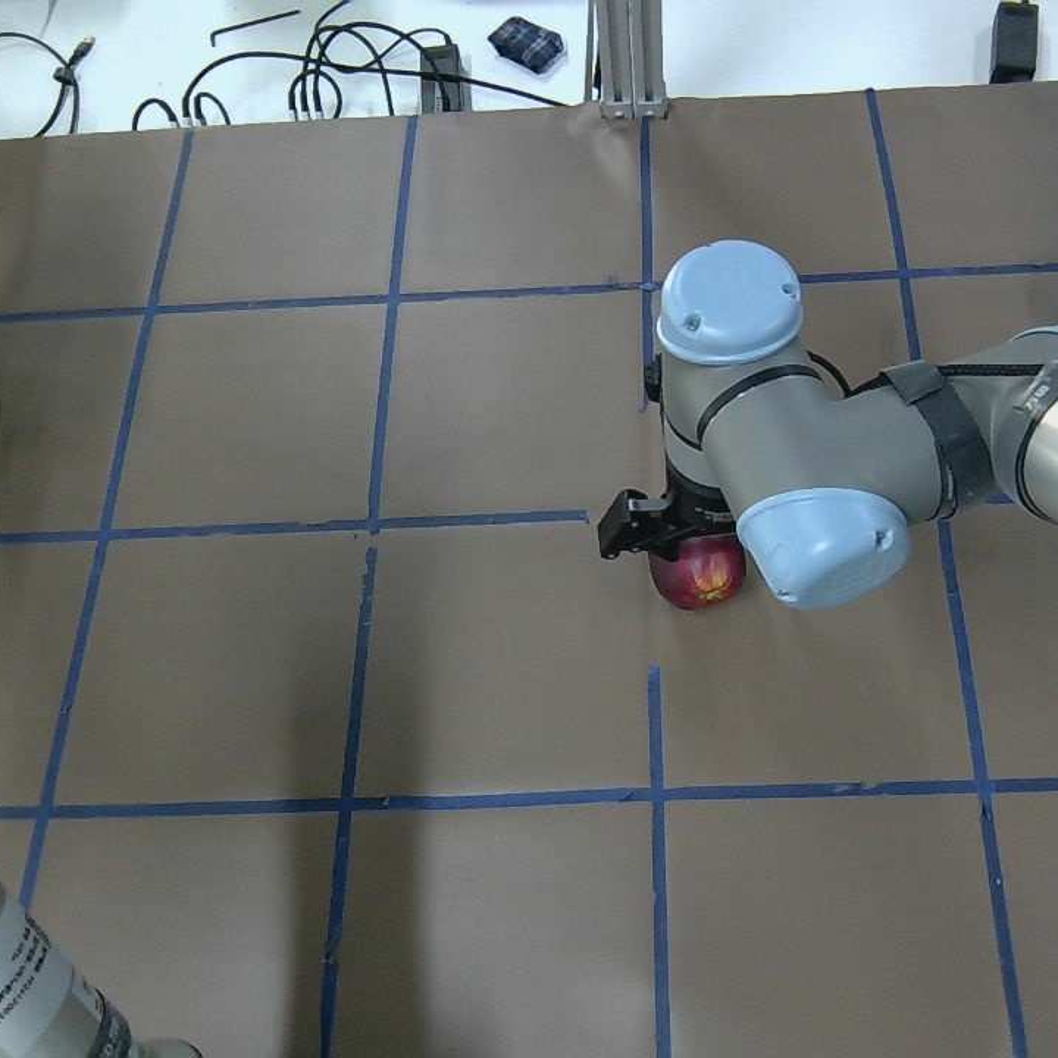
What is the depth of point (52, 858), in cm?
79.4
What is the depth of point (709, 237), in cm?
100.0
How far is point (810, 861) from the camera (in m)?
0.762
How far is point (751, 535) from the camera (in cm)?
52.3
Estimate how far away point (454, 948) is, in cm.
74.7
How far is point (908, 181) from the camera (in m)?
1.017
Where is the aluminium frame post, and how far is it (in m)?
(625, 59), 0.999 m
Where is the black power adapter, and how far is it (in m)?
(1014, 28), 1.172 m
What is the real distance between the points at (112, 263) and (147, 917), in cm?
63.8
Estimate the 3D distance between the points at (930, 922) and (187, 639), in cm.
63.0
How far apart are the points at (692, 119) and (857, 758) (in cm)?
66.8
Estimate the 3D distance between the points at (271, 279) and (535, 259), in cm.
26.2
